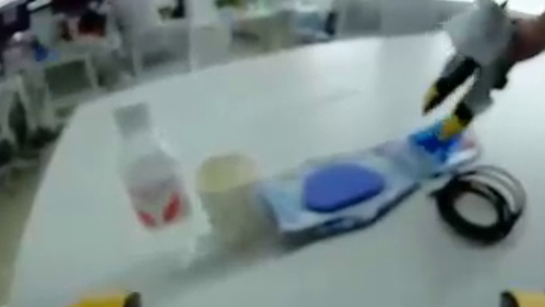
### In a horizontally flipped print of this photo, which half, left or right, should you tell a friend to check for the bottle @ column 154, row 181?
Right.

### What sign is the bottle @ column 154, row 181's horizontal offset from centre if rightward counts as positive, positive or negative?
Negative.

